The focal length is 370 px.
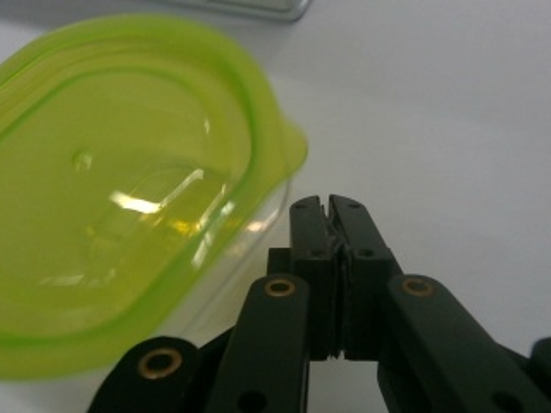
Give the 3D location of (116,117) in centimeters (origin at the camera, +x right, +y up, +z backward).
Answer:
(-7.7, 4.3, -18.3)

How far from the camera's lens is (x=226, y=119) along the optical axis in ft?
0.568

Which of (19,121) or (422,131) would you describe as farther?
(19,121)

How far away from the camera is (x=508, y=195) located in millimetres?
139

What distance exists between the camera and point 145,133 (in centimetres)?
17.6

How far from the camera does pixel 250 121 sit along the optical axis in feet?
0.561

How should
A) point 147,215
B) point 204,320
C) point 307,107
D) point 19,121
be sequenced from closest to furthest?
1. point 204,320
2. point 147,215
3. point 307,107
4. point 19,121

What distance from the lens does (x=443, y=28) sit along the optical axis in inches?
7.18

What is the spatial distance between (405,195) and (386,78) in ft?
0.204

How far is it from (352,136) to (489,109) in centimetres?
6.1

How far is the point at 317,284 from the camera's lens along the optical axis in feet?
0.258

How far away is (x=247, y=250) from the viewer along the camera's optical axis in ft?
0.454

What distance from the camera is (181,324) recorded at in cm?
12.6

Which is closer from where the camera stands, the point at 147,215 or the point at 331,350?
the point at 331,350

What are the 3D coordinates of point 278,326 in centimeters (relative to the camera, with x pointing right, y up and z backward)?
(0.1, -2.0, -6.2)

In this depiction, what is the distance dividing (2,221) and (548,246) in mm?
221

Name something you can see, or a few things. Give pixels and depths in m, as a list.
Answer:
- green lid (100, 198): 0.165 m

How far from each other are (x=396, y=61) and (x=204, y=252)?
12.7cm
